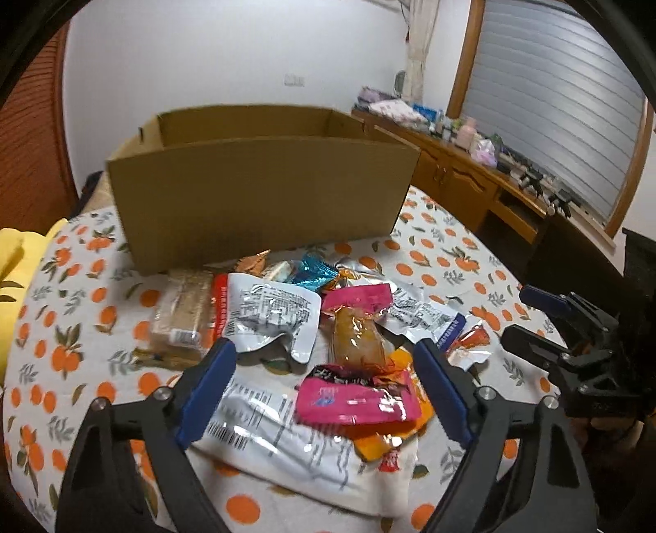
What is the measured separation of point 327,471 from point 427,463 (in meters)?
0.08

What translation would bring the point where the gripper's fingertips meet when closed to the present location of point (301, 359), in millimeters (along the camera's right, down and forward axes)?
(-17, 26, 38)

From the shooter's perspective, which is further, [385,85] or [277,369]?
[385,85]

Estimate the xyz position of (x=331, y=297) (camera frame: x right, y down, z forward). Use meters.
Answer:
(0.004, 0.020, 0.206)

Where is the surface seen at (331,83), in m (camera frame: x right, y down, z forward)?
(0.044, -1.632, 1.725)

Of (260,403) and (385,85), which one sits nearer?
(260,403)

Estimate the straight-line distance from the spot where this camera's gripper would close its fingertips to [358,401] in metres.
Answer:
0.05

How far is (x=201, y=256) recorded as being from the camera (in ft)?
0.73

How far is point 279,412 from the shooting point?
0.14 meters

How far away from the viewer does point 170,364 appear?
0.498ft

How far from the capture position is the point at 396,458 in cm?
12.7

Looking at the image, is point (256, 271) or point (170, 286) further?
point (256, 271)

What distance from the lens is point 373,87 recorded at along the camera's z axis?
6.155 ft

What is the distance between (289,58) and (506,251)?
211.4 centimetres

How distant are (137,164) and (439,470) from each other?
0.31 metres

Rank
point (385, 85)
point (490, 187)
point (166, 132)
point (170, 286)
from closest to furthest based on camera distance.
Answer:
point (170, 286) < point (166, 132) < point (490, 187) < point (385, 85)

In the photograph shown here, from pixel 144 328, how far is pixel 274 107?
367 millimetres

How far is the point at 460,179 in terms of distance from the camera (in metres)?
1.24

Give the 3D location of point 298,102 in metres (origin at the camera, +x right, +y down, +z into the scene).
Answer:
(-0.237, -1.430, 1.763)

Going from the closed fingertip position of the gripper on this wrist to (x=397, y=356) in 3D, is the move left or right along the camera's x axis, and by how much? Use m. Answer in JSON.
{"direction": "right", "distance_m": 0.055}

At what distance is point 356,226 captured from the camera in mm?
287

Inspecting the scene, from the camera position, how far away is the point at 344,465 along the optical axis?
116mm

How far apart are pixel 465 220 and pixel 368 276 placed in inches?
52.32

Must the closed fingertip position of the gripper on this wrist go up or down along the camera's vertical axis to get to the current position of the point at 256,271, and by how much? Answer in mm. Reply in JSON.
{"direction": "up", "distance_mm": 36}

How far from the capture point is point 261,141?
169mm

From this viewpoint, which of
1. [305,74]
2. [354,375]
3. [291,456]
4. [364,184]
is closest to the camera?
[291,456]

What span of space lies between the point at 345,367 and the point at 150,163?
20.2 cm
